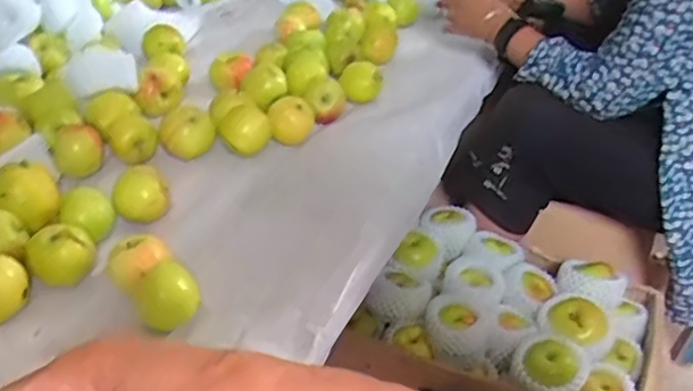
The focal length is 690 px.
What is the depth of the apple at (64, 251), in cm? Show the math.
Edges: (25, 255), (96, 255)
True span ≈ 6.9 cm
Apparent span = 96 − 25 = 71 px
Distance from the camera = focal length × true span ÷ apparent span = 690 × 6.9 ÷ 71 = 67.1 cm
